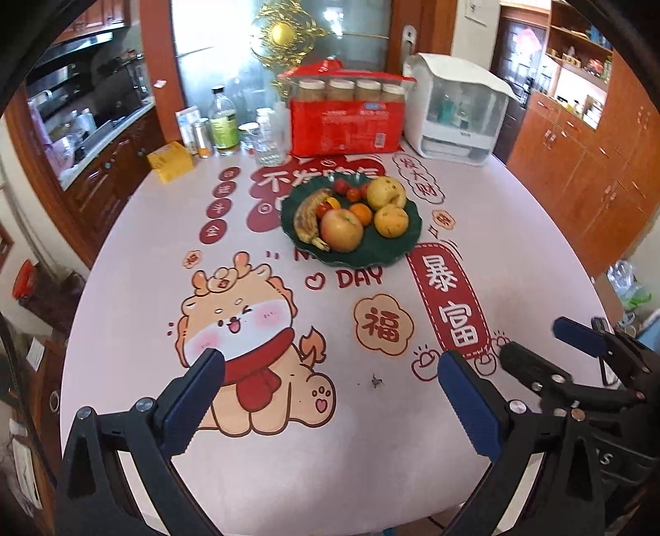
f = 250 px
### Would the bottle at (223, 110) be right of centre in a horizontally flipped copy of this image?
yes

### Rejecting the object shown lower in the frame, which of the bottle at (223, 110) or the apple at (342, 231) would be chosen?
the bottle

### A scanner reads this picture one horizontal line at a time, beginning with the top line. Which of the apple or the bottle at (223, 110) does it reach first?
the bottle

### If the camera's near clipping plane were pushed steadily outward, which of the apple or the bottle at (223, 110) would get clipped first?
the apple

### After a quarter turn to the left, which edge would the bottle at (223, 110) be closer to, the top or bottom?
bottom

